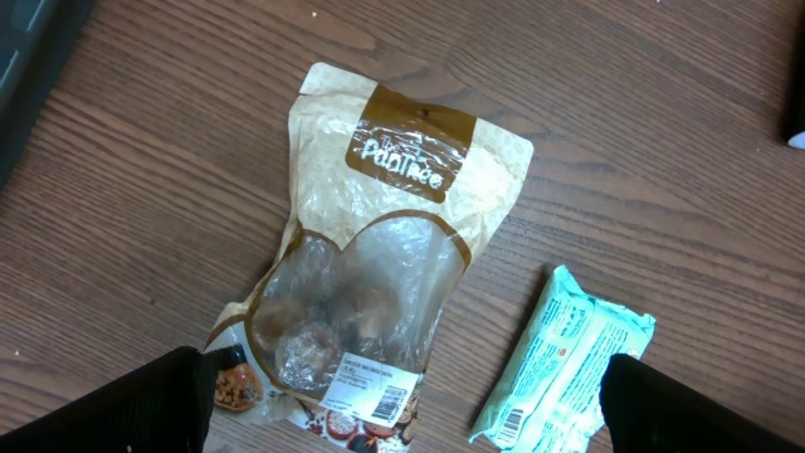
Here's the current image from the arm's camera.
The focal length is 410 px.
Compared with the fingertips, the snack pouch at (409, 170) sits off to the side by 0.4 cm right.
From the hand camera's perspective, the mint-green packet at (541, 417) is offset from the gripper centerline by 15.4 cm down.
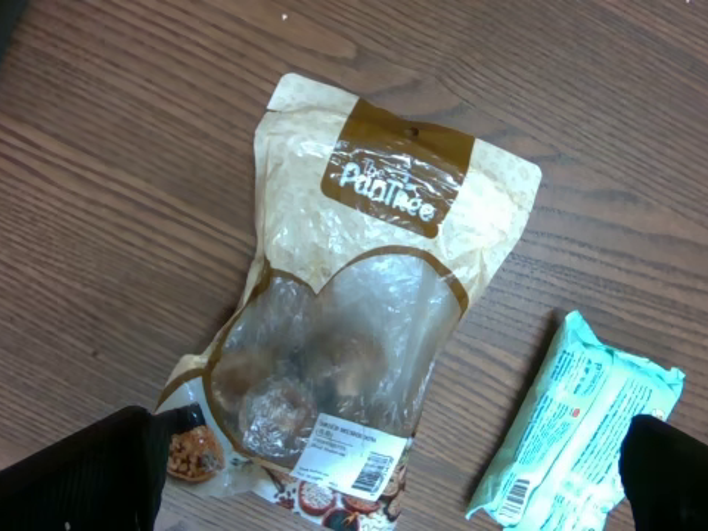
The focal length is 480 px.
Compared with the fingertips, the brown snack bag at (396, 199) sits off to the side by 0.4 cm right.
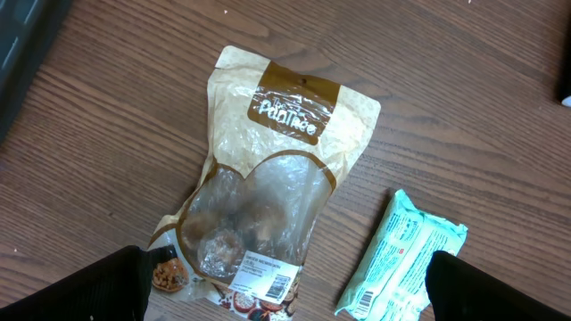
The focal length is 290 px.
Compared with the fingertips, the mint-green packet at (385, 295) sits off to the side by 9.1 cm right.
